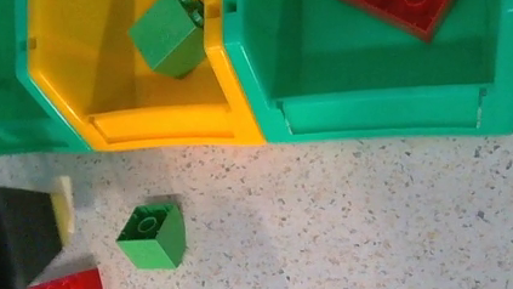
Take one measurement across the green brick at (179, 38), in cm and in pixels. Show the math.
Real size ≈ 4.2 cm
Edge pixels: (149, 8), (201, 61)
Size in pixels = sqrt((201 - 149)^2 + (61 - 8)^2) = 74 px
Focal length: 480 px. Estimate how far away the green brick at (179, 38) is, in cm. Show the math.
Depth = focal length * real size / size in pixels = 480 * 4.2 / 74 = 27.2 cm
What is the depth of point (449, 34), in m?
0.245
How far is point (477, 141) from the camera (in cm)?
24.3
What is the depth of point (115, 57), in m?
0.307
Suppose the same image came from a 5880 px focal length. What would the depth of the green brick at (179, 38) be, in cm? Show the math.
Depth = focal length * real size / size in pixels = 5880 * 4.2 / 74 = 333.7 cm
